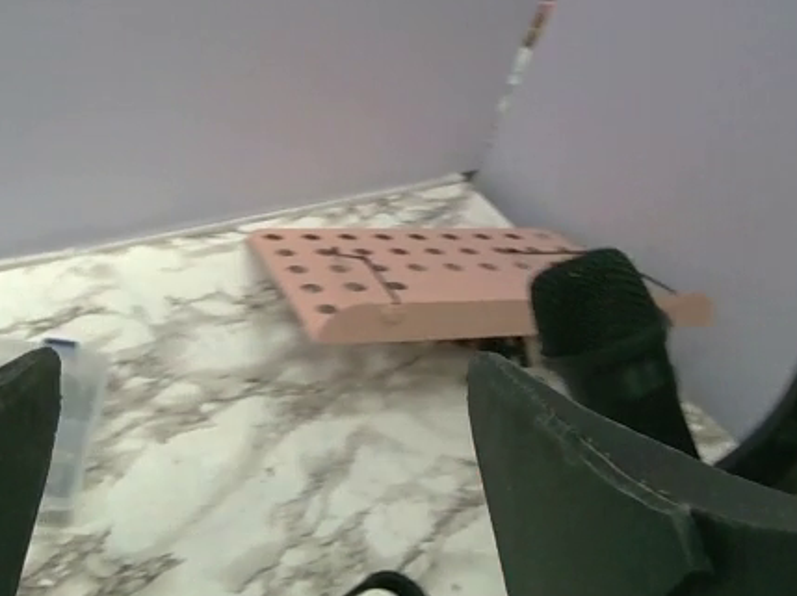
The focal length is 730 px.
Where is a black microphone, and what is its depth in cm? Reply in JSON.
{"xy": [597, 314], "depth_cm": 26.6}
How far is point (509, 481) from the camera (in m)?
0.123
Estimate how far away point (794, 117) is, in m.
0.656
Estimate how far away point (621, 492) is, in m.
0.080
